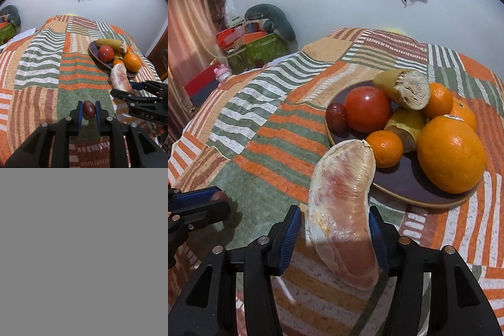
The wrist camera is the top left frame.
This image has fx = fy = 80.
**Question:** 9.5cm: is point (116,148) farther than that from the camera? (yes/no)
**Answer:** no

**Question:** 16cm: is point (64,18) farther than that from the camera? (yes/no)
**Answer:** yes

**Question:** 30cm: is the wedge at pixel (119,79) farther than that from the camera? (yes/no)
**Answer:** no

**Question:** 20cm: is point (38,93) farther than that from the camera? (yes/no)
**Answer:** no

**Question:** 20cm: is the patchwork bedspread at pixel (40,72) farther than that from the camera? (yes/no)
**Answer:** no

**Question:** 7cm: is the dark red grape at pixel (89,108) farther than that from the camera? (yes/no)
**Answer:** yes

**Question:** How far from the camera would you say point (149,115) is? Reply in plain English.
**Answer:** That's 7.4cm.

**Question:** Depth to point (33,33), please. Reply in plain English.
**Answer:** That's 30.1cm.

